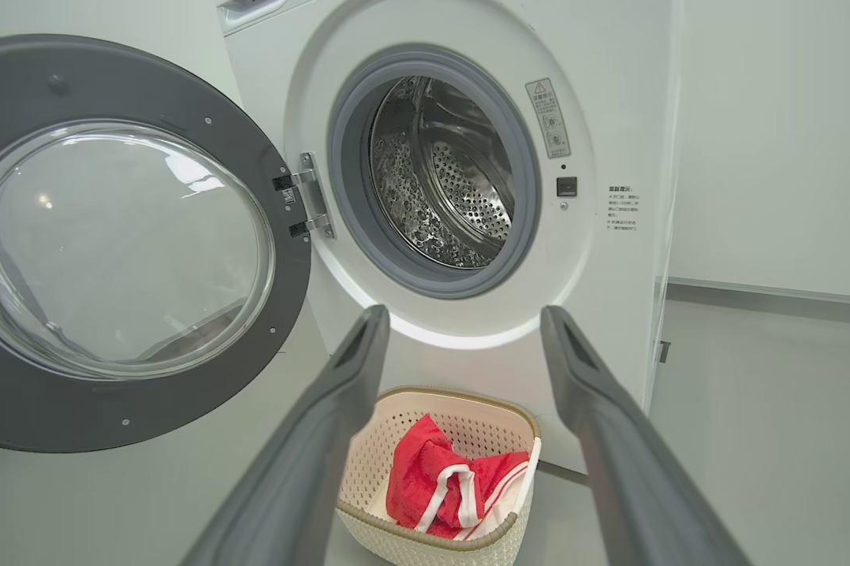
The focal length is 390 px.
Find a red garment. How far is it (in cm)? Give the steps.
Location: (445, 488)
Endpoints: (393, 462), (494, 500)
Apparent span = sqrt((494 - 393)**2 + (500 - 462)**2) = 108 px
Real span ~ 15.5 cm
Distance = focal length * real span / apparent span = 390 * 15.5 / 108 = 56.0 cm
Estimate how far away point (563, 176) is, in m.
0.428
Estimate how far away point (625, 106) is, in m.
0.354
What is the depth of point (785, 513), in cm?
53.7
